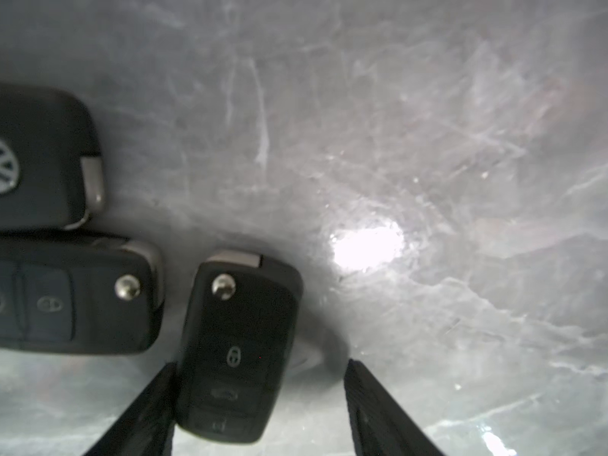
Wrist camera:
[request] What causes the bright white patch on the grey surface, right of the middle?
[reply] A light's reflection
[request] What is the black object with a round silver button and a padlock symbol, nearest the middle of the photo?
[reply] It is a car key fob.
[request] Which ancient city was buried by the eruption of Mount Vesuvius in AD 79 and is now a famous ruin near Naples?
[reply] The city was Pompeii.
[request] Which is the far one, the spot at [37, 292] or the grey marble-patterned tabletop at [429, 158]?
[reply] I'd go with the grey marble-patterned tabletop.
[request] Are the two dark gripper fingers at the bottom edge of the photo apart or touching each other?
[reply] The two gripper fingers are apart.
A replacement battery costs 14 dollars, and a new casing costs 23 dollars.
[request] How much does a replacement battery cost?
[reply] A replacement battery costs 14 dollars.
